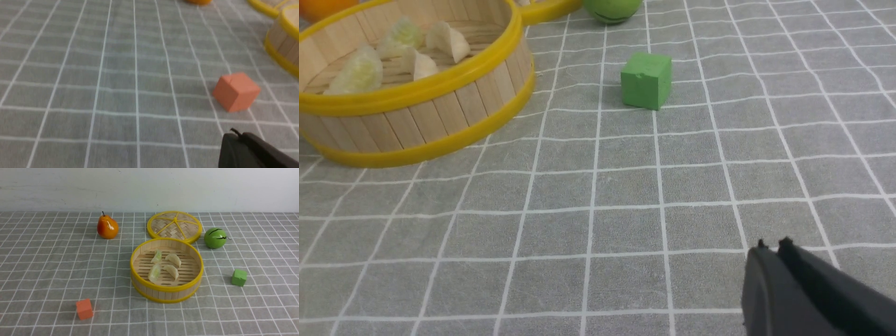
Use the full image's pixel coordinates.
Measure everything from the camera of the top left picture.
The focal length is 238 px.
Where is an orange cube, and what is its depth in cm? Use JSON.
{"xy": [236, 91], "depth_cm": 27.8}
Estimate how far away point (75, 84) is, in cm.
28.6
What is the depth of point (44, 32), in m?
0.358
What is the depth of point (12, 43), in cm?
32.4
